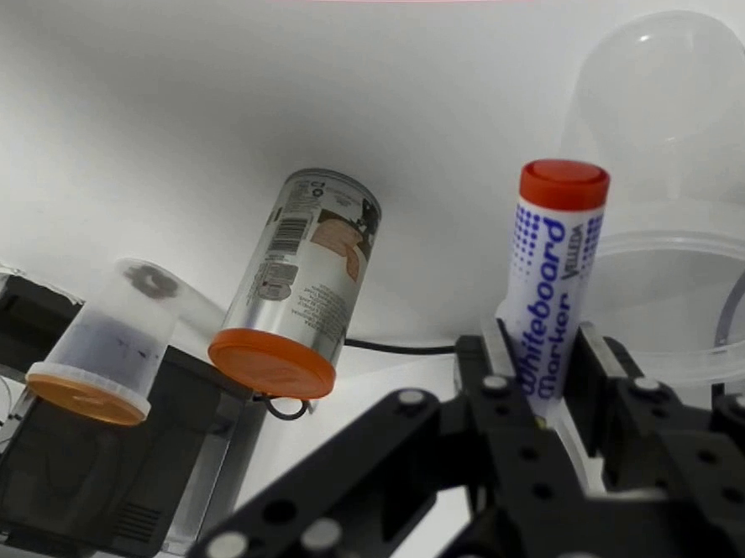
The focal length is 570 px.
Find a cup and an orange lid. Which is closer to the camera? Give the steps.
Cup: at (673, 117), depth ≈ 28.4 cm
Orange lid: at (274, 364), depth ≈ 33.3 cm
Compare the depths: 28.4 < 33.3
Answer: cup
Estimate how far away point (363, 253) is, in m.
0.376
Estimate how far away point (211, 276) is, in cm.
55.1
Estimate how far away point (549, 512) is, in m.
0.083
